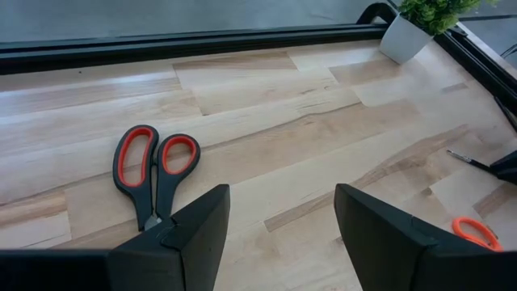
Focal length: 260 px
If the red-handled scissors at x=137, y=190 were shoved to the left across the picture, would it head toward the middle or the edge? Answer in JSON.
Answer:
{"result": "the edge"}
Suppose another picture is butted against this photo's right edge. Is the red-handled scissors nearer that shared border than the opposite edge? Answer in JSON.
Answer:
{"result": "no"}
